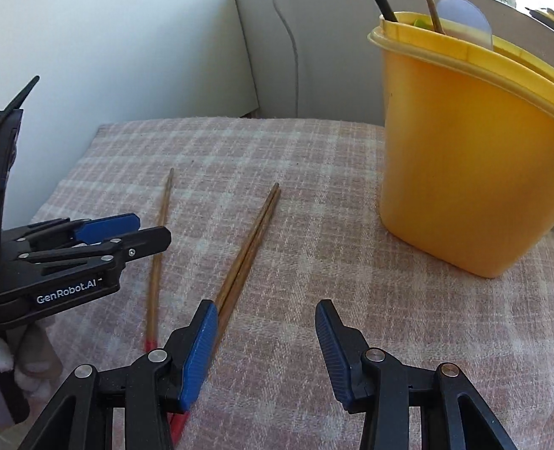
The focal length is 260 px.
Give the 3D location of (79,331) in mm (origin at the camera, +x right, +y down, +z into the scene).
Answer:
(-163, 86, 155)

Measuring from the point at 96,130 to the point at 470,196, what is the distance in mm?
510

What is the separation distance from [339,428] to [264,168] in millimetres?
214

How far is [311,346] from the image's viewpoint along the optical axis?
0.459 ft

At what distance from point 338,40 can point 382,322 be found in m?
0.372

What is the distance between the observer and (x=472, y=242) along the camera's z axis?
0.417ft

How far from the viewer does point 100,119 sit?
1.157ft

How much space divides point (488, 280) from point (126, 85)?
0.546m

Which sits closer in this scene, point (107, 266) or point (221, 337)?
point (107, 266)

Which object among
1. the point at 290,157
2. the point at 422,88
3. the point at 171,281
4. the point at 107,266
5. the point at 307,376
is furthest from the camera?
the point at 290,157

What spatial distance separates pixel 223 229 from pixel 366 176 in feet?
0.423

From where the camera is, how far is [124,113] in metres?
0.380

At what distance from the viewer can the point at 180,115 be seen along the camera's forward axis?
1.530ft

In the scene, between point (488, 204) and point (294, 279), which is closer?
point (488, 204)

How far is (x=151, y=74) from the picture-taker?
0.374m

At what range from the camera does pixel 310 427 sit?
0.110 metres

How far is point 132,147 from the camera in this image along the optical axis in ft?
0.999

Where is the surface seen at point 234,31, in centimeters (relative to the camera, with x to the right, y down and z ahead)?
(-8.1, -39.7, 42.1)

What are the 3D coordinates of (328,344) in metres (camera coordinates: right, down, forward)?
(0.020, 0.044, 0.089)

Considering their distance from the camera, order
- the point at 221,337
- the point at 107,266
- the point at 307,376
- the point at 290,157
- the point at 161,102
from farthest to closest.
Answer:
the point at 161,102 > the point at 290,157 > the point at 221,337 > the point at 307,376 > the point at 107,266

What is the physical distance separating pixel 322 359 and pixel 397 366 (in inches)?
2.99

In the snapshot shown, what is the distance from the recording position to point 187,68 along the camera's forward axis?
414 mm

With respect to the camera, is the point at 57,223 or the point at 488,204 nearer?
the point at 488,204
